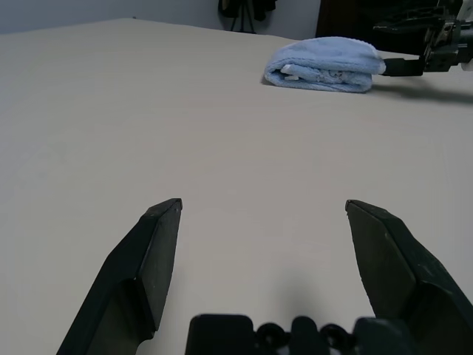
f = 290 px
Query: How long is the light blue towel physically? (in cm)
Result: 16.8
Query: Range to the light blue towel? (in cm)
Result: 43.2
